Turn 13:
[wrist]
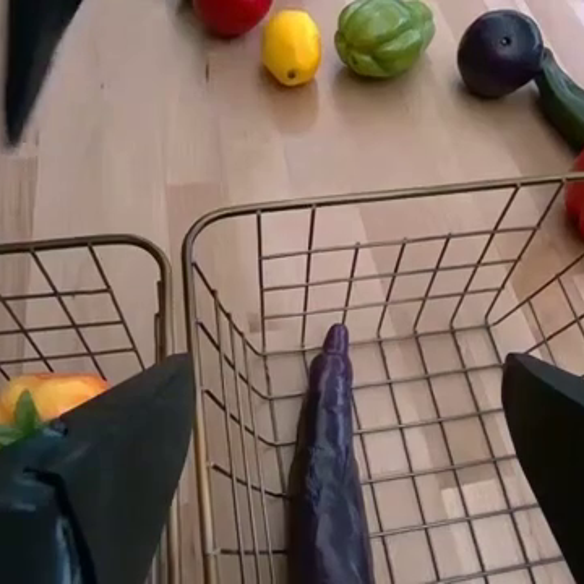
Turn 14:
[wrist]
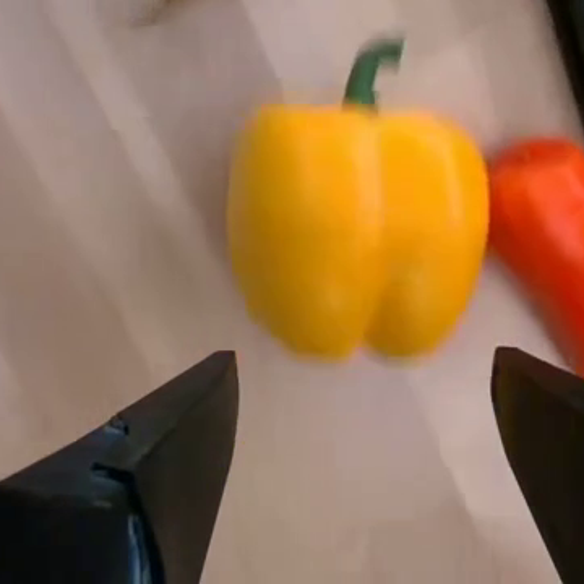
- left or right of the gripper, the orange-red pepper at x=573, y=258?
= right
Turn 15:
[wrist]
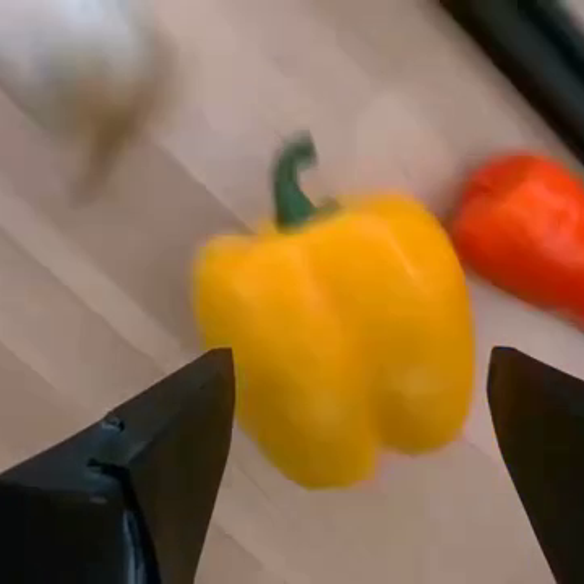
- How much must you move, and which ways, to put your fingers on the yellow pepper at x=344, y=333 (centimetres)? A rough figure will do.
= left 0, up 0 and forward 2
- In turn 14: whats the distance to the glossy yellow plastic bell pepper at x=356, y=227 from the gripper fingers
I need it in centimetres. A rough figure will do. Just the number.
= 4
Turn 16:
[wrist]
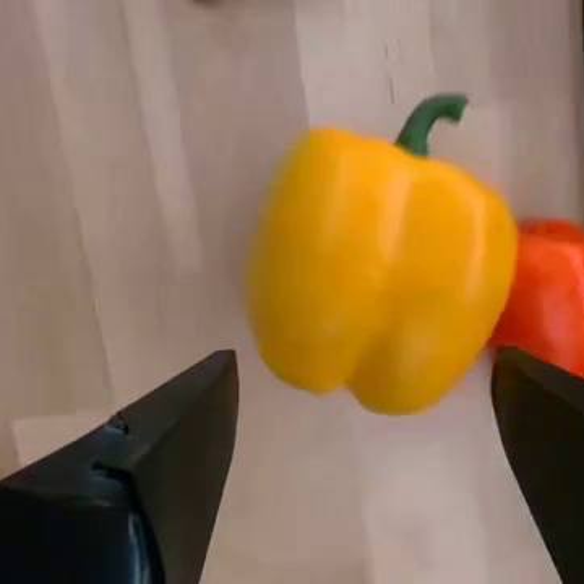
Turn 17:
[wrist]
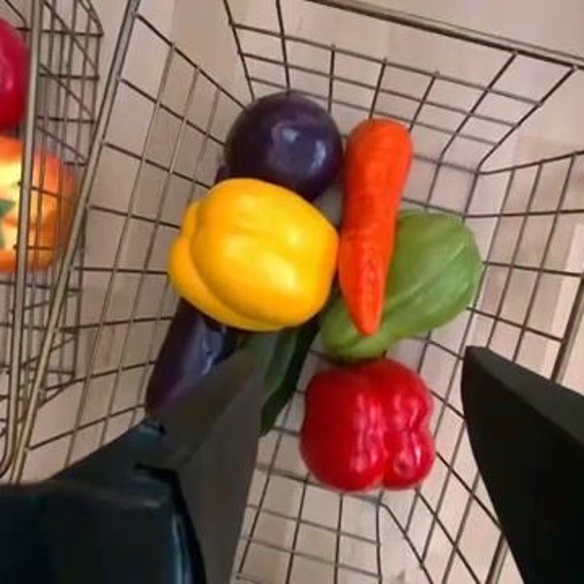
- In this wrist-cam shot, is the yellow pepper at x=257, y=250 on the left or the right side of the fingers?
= left
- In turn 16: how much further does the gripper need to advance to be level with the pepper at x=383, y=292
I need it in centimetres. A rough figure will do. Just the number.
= 3
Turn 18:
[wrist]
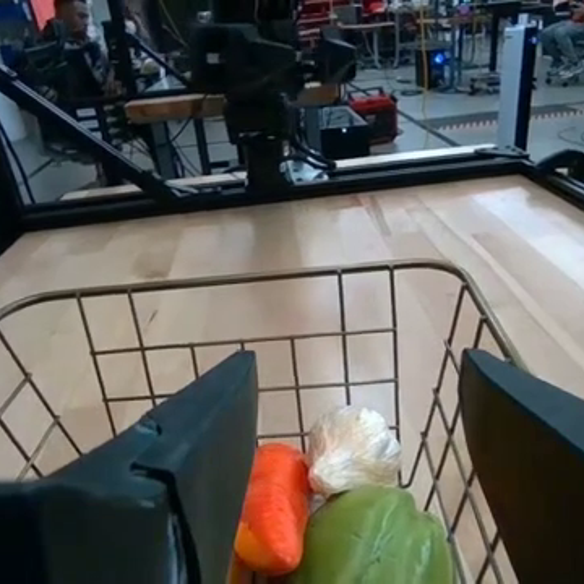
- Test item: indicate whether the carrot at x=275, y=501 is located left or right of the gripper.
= left
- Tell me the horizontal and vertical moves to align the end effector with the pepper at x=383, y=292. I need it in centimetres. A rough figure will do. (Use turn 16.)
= right 1 and up 1
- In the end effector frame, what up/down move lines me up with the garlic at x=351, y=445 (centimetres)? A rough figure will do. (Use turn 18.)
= down 7
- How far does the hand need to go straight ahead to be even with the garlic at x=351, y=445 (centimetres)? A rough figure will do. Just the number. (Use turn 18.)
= 7
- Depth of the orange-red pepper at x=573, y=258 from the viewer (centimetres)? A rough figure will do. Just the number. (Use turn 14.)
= 17
